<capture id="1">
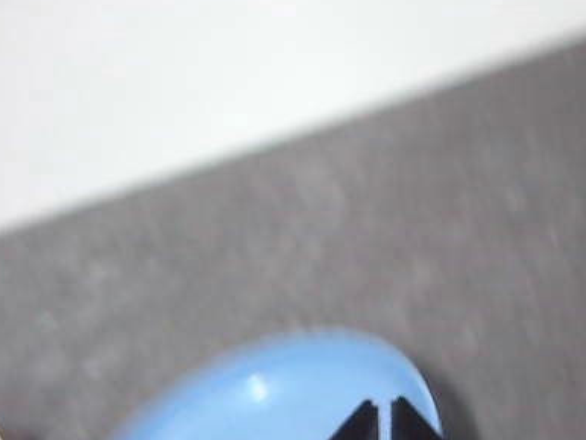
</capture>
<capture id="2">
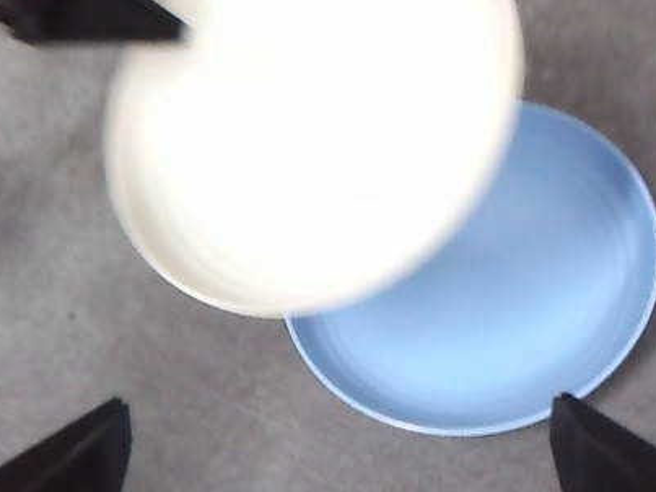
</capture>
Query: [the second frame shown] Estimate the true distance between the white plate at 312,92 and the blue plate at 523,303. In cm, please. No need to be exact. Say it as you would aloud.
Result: Sixteen centimetres.
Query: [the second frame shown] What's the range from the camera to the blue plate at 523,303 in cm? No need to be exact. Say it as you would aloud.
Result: Thirty-nine centimetres.
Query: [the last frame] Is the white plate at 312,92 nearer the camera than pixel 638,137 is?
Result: Yes.
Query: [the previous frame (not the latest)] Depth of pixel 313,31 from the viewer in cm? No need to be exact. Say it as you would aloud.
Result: Seventy-one centimetres.
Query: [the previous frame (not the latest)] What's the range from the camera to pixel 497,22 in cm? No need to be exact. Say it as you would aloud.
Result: Sixty-seven centimetres.
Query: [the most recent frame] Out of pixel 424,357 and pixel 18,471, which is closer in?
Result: Pixel 18,471.
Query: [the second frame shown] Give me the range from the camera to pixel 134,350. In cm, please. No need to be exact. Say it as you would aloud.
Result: Forty-five centimetres.
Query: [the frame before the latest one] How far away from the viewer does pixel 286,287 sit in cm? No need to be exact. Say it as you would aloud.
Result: Fifty centimetres.
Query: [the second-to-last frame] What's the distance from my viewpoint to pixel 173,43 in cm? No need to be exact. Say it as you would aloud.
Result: Seventy-five centimetres.
